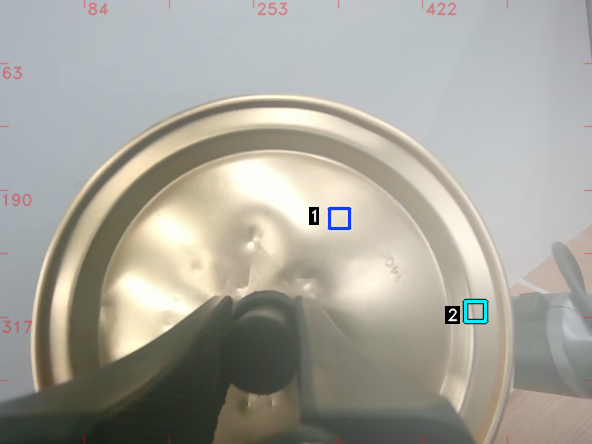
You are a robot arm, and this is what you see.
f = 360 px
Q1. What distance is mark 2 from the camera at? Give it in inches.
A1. 5.2 inches

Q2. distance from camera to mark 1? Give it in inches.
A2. 5.6 inches

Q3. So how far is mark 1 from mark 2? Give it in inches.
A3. 2.4 inches

